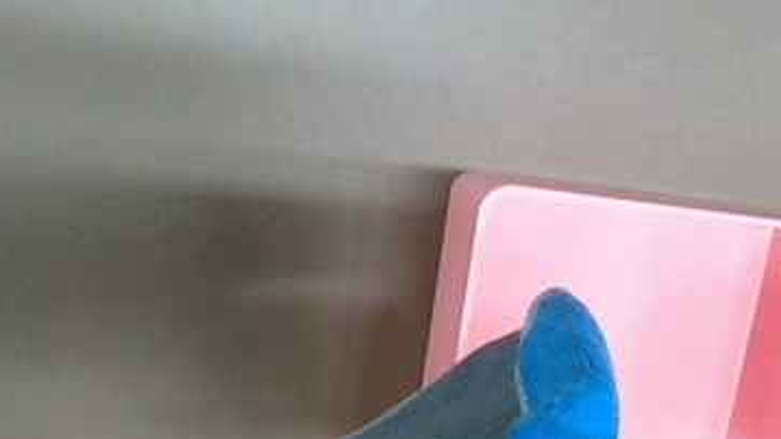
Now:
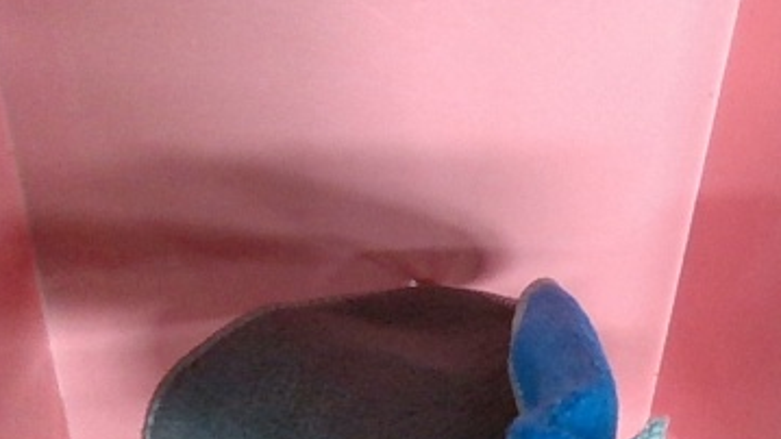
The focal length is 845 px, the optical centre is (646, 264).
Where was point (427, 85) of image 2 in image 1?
[609, 320]
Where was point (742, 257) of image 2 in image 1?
[764, 418]
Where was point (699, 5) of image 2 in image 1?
[741, 284]
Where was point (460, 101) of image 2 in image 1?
[623, 328]
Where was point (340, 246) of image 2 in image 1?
hidden
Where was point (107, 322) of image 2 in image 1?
hidden
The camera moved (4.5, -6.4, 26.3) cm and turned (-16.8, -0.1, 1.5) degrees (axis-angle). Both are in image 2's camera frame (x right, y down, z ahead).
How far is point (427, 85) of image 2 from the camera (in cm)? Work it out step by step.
Match in image 1: (609, 320)
Lens distortion: small
Corrected for the turn = (609, 320) rotated by (16.8, 0.1, -1.5) degrees = (608, 70)
Parallax in x = 608 - 427 = 181 px
Pixels from centre = 608 - 646 = -38 px
Depth = (focal length × move right - pixels from centre × move ahead) / parallax = (845 × 4.5 - (-38) × 26.3) / 181 = (3802.5 - (-999.4)) / 181 = 4801.9 / 181 = 26.5 cm
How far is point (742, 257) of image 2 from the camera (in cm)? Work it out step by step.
Match in image 1: (764, 418)
Lens distortion: small
Corrected for the turn = (764, 418) rotated by (16.8, 0.1, -1.5) degrees = (765, 165)
Parallax in y = 165 - 257 = -92 px
Pixels from centre = 165 - 264 = -99 px
Depth = (focal length × move down - pixels from centre × move ahead) / parallax = (845 × (-6.4) - (-99) × 26.3) / (-92) = (-5408 - (-2603.7)) / (-92) = -2804.3 / (-92) = 30.5 cm
